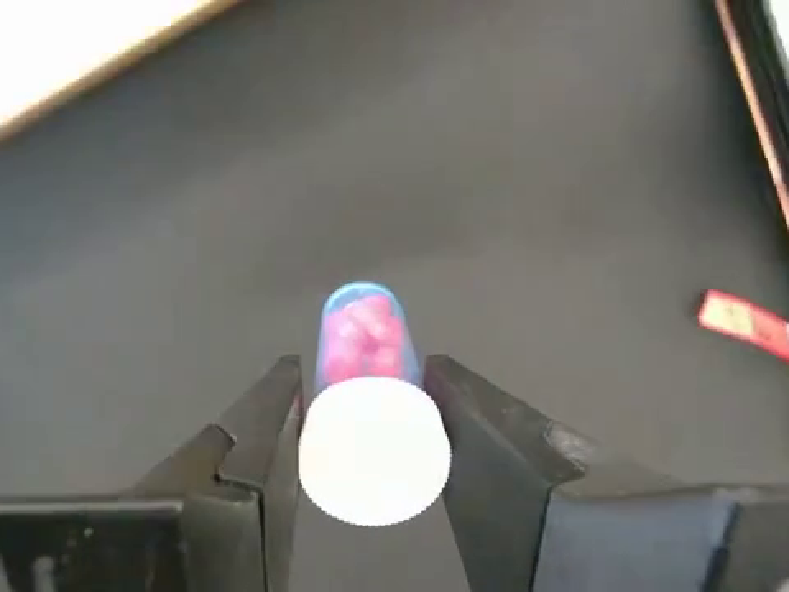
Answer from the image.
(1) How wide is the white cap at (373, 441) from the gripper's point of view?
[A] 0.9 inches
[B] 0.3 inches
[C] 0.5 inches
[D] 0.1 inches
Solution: A
